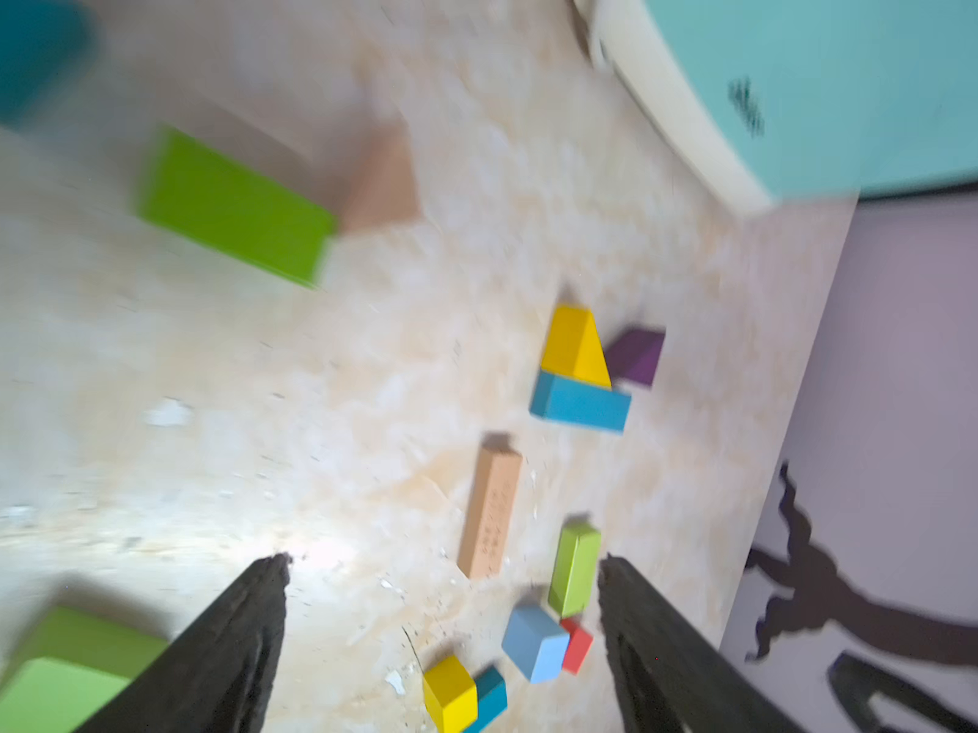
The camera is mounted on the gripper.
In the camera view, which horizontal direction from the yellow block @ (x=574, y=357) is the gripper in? left
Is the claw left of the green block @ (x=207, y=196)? no
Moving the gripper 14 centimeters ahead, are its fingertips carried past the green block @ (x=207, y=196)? yes
